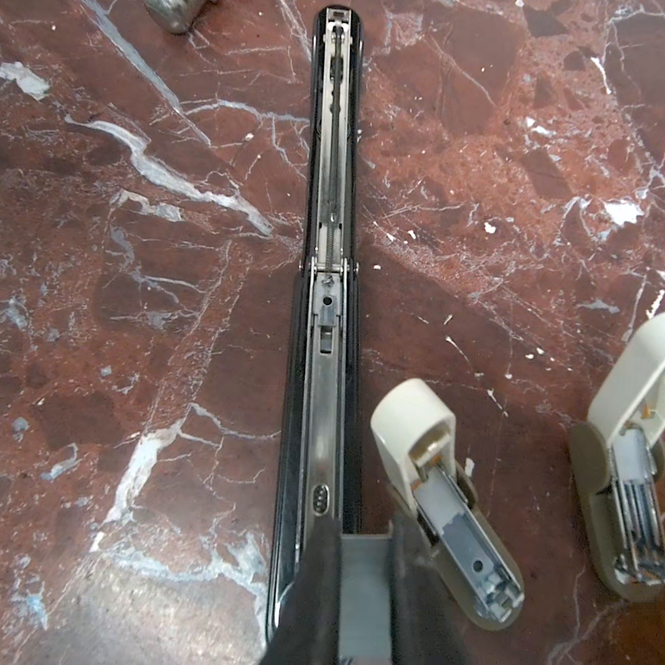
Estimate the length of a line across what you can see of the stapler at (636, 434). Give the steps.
True size ≈ 10.8 cm
Opposite edges: (606, 585), (662, 313)
Apparent size = √((662 - 606)² + (585 - 313)²) = 278 px
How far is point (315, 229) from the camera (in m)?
0.189
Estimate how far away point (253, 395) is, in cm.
19.0
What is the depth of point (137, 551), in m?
0.169
